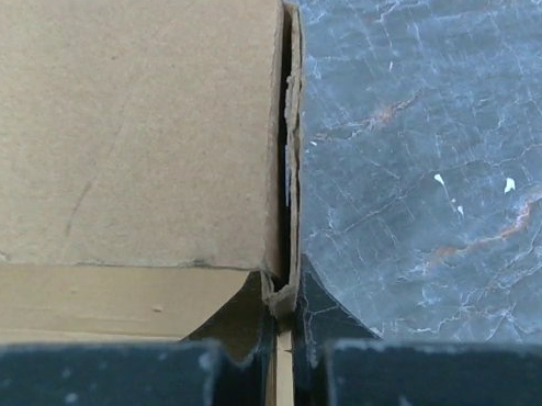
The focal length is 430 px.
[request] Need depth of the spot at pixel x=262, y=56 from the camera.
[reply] 9.5 cm.
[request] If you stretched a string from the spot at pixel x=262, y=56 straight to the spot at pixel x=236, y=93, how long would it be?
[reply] 1.1 cm.
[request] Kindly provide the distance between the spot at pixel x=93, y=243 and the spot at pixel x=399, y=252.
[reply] 21.7 cm.
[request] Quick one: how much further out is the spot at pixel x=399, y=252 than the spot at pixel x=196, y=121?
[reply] 17.6 cm.
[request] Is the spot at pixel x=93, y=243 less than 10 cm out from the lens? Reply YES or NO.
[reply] YES.
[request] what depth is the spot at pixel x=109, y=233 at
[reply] 8.6 cm.
